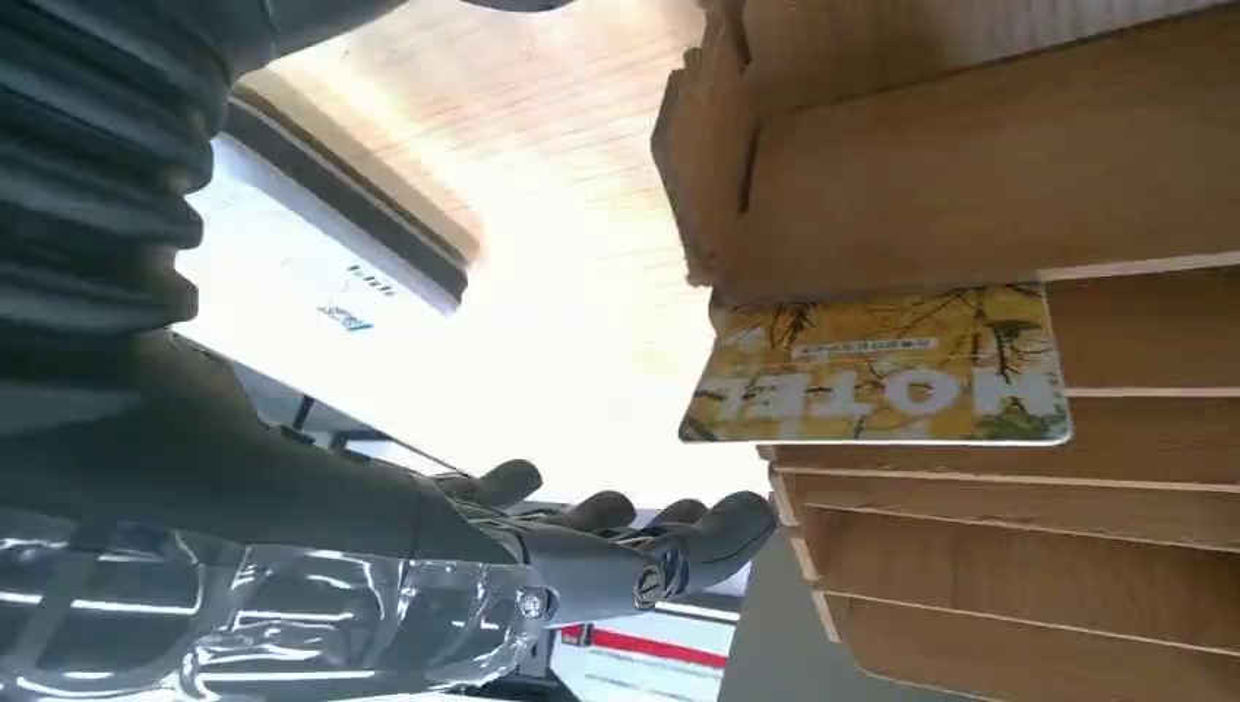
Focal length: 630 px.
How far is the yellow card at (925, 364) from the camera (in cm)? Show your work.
Physical size ≈ 5.4 cm
Endpoints: (707, 364), (1059, 364)
Apparent size = 1059 - 707 = 352 px
Depth = focal length * physical size / apparent size = 630 * 5.4 / 352 = 9.7 cm
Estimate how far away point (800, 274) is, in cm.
12.1
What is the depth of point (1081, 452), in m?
0.127
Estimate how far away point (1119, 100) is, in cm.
10.8
